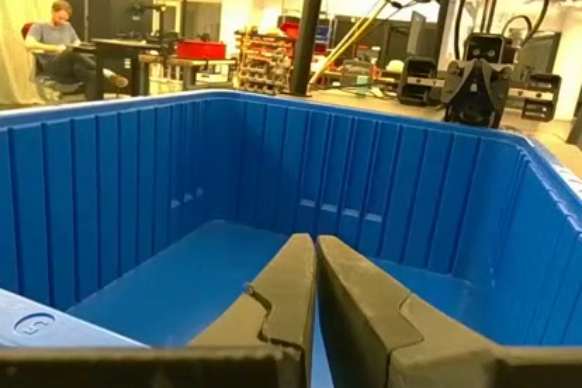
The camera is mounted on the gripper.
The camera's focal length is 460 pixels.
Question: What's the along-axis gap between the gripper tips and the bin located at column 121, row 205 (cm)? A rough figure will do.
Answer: 31 centimeters.

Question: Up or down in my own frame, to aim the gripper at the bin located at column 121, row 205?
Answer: Down.

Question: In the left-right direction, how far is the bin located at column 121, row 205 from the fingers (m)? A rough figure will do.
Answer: Left: 0.16 meters.

